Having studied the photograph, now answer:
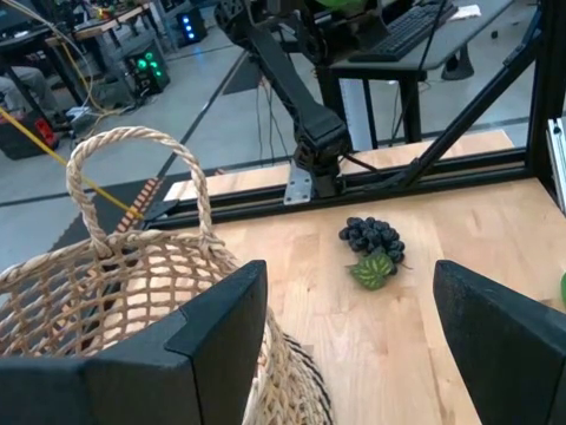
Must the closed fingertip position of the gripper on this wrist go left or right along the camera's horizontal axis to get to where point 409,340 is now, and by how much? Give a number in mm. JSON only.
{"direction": "right", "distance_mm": 134}

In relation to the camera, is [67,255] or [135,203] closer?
[67,255]

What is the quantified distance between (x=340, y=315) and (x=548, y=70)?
449 mm

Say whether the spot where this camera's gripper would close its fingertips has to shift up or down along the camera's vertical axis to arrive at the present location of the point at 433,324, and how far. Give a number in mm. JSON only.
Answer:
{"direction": "down", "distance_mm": 118}

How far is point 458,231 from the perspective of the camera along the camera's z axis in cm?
56.3

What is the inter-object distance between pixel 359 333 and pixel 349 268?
11.4 cm

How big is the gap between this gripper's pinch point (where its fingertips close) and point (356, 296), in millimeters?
434

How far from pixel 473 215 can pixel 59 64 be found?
15.534ft

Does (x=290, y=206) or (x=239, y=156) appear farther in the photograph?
(x=239, y=156)

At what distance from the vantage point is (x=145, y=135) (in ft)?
1.151

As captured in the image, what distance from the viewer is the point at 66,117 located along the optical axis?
4.218m

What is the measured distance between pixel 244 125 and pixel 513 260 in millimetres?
3018

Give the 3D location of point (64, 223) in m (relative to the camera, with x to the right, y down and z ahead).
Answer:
(-1.544, 0.080, 2.834)

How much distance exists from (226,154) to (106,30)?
2.526m

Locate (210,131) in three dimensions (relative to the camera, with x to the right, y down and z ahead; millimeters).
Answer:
(-625, -704, 3403)

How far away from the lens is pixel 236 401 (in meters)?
0.082

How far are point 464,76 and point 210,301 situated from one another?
137.30 inches

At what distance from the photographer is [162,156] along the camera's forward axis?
10.678ft

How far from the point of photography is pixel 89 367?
39 millimetres

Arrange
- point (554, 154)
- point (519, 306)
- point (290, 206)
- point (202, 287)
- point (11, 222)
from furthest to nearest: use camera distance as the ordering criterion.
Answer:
point (11, 222)
point (290, 206)
point (554, 154)
point (202, 287)
point (519, 306)

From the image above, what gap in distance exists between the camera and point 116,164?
132.55 inches

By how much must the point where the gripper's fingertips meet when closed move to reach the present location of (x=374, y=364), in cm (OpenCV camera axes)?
(8.7, 15.8, 32.9)

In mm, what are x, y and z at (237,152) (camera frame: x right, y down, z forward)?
(-339, -452, 2951)

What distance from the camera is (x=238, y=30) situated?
0.637 metres

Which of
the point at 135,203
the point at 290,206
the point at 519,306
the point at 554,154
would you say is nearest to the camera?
the point at 519,306

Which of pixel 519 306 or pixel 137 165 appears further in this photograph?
pixel 137 165

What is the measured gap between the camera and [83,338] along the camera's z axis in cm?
46.1
